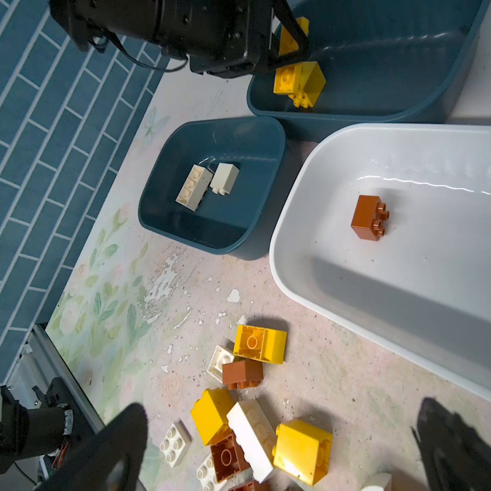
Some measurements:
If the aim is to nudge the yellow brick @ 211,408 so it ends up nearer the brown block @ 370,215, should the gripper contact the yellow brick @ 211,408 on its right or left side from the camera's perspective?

left

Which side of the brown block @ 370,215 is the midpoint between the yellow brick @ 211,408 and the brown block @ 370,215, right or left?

left

